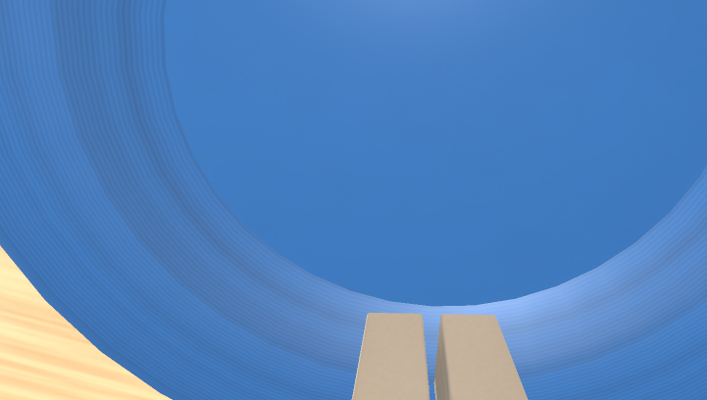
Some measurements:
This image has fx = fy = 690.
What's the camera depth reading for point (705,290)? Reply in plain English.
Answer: I'd estimate 18.2 centimeters.
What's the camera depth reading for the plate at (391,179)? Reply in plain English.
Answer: I'd estimate 18.0 centimeters.
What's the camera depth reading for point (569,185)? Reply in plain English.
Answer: I'd estimate 17.8 centimeters.
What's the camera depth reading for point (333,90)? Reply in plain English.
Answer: I'd estimate 16.9 centimeters.
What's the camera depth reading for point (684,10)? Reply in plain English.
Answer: I'd estimate 15.4 centimeters.
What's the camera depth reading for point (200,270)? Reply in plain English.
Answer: I'd estimate 19.2 centimeters.
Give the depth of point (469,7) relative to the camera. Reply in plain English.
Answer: 15.7 centimeters, roughly.
